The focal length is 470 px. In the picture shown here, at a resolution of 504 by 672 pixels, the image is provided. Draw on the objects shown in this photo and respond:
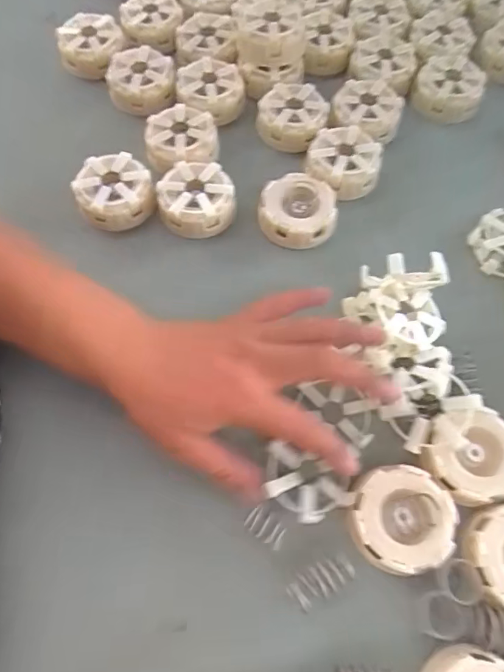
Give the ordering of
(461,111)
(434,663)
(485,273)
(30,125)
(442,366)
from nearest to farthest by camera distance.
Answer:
1. (434,663)
2. (442,366)
3. (485,273)
4. (461,111)
5. (30,125)

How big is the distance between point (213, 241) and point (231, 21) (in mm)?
230

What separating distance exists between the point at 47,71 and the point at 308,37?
0.822 ft

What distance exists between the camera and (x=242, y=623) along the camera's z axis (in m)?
0.285

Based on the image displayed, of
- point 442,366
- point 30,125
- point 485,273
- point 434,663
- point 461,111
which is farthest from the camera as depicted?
point 30,125

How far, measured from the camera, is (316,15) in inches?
17.58

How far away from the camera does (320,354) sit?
0.936ft

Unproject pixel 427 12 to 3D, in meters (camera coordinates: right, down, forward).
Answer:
(0.166, -0.307, 0.450)

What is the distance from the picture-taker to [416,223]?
400mm

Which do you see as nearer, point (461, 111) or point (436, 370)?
point (436, 370)

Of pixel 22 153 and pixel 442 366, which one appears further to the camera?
pixel 22 153

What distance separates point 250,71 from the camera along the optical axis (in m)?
0.428

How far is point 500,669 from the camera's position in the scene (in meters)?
0.253

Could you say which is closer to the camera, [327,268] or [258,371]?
[258,371]

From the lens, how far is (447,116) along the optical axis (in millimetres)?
419

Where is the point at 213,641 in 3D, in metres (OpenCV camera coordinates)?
(-0.023, 0.182, 0.282)

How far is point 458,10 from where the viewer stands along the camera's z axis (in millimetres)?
451

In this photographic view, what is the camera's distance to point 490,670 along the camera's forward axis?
0.829ft

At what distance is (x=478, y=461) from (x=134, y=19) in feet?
1.585

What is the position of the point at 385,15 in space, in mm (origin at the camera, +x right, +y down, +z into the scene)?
(124, -297, 440)

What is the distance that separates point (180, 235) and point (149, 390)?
0.153 metres

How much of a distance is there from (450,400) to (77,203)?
0.314 metres

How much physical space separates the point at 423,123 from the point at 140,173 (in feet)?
0.815
